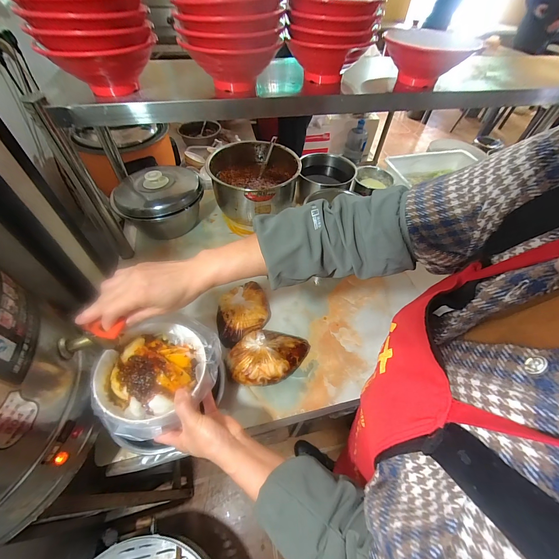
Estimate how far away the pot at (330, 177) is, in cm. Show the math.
Edges: (298, 178), (355, 178)
Actual size: about 19.6 cm
Apparent size = 355 - 298 = 57 px
Focal length: about 270 px
Depth = focal length * actual size / apparent size = 270 * 19.6 / 57 = 92.8 cm
